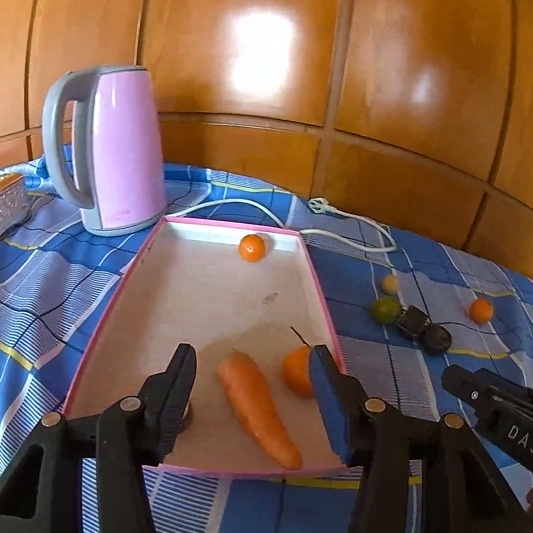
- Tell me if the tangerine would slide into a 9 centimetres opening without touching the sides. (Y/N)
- Y
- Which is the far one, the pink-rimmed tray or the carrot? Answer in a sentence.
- Comparing how far the pink-rimmed tray and the carrot are from the camera, the farther is the pink-rimmed tray.
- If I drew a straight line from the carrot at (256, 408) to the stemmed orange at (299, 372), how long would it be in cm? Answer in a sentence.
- The Euclidean distance from the carrot to the stemmed orange measures 4.4 centimetres.
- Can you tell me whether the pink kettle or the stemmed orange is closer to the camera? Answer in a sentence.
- Comparing how far the pink kettle and the stemmed orange are from the camera, the nearer is the stemmed orange.
